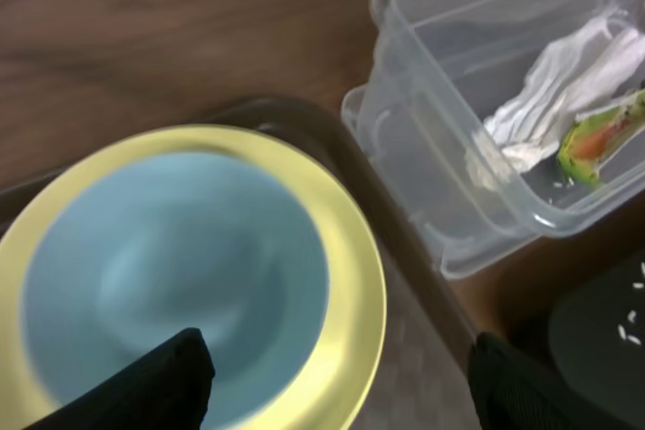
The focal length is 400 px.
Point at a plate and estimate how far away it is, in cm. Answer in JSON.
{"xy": [318, 401], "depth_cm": 19.1}
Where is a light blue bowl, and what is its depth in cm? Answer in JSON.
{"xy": [182, 246], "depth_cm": 20.9}
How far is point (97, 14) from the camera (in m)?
0.267
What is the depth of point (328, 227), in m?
0.224
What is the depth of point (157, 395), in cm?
7.3
